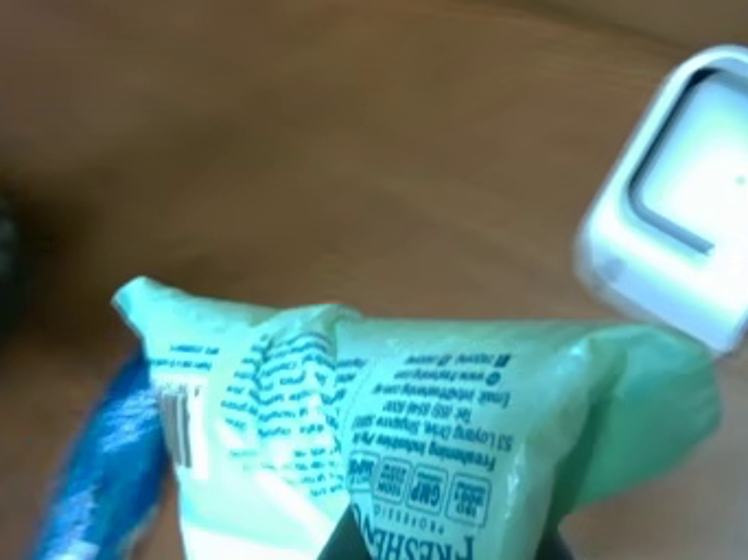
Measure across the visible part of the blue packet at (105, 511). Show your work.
True size ≈ 6.2 cm
Endpoints: (55, 489), (145, 529)
Size in the image = √((145 - 55)² + (529 - 489)²) = 98 px
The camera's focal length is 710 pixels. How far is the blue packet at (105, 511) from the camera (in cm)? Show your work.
Distance = focal length · true size / size in the image = 710 · 6.2 / 98 = 44.9 cm
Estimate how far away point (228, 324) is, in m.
0.121
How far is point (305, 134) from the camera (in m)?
0.509
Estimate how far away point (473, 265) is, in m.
0.434
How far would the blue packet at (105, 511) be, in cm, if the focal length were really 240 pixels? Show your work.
Distance = focal length · true size / size in the image = 240 · 6.2 / 98 = 15.2 cm
